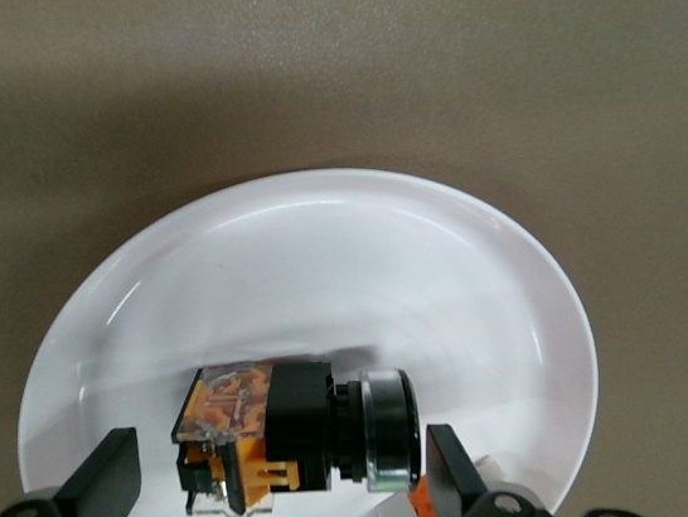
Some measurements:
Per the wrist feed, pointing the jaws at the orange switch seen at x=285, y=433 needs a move up.
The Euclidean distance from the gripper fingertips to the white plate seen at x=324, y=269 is 5.9 cm.
